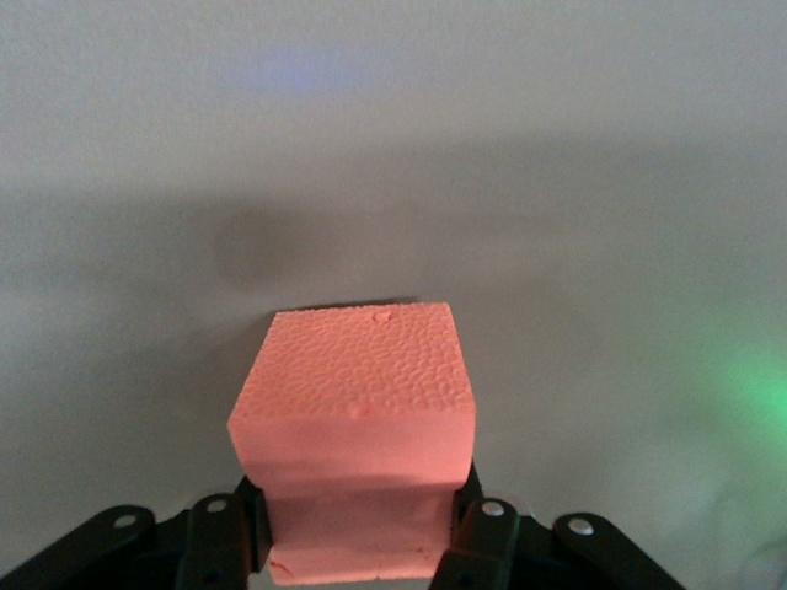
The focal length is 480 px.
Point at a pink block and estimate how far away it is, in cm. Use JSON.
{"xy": [353, 417], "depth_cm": 11.2}
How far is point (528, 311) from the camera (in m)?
0.193
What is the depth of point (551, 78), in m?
0.155
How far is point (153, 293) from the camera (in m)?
0.161
